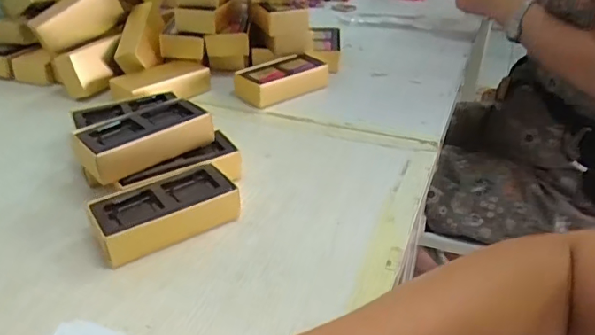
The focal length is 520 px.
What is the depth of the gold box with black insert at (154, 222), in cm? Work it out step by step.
Edges: (96, 240), (236, 184)
Actual size: about 12.7 cm
Apparent size = sqrt((236 - 96)^2 + (240 - 184)^2) = 151 px
Distance from the camera = focal length * actual size / apparent size = 520 * 12.7 / 151 = 43.7 cm
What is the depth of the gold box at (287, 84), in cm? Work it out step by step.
Edges: (235, 94), (328, 65)
Actual size: about 12.8 cm
Apparent size = sqrt((328 - 235)^2 + (94 - 65)^2) = 97 px
Distance from the camera = focal length * actual size / apparent size = 520 * 12.8 / 97 = 68.6 cm
